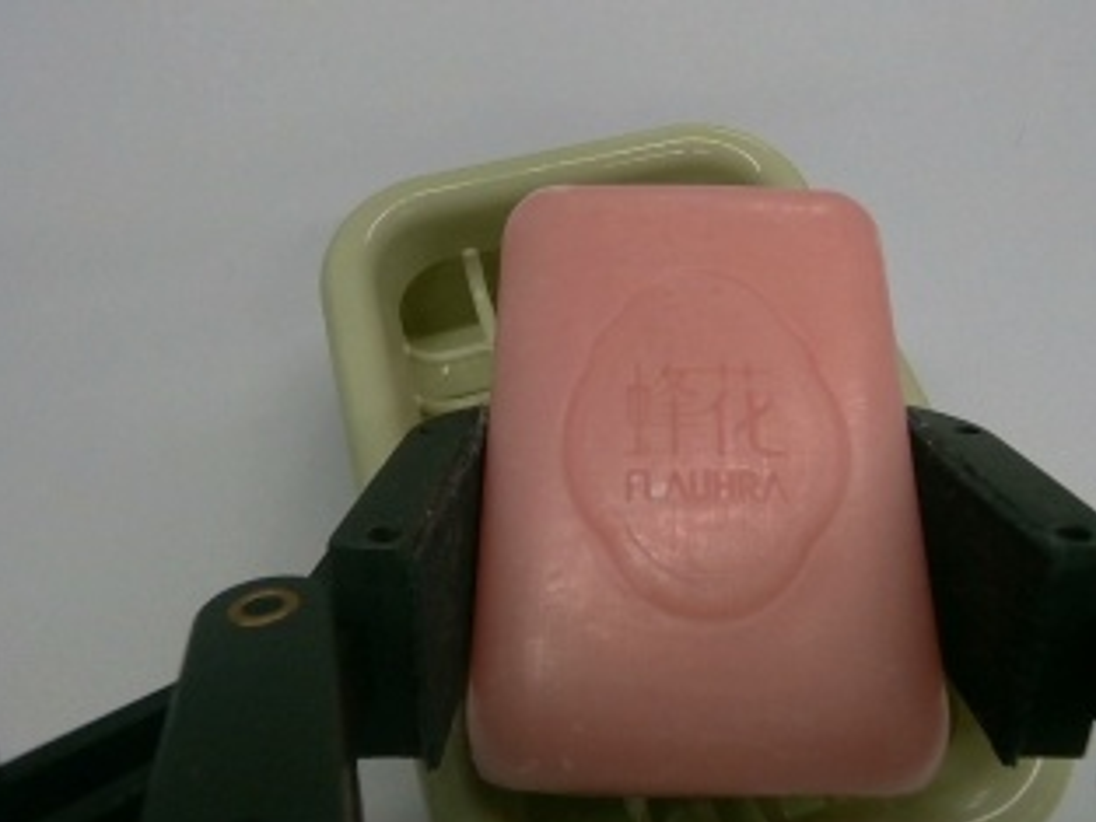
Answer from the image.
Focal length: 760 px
Could you tell me how long the pink soap bar is in the real world?
[a] 31.1 cm [b] 66.6 cm [c] 6.8 cm [d] 14.5 cm
[c] 6.8 cm
Would you mind estimating how wide the pink soap bar is?
[a] 1.9 cm [b] 3.0 cm [c] 4.6 cm [d] 1.2 cm
[c] 4.6 cm
At what distance from the camera does the pink soap bar appear?
[a] 4.0 cm [b] 7.6 cm
[b] 7.6 cm
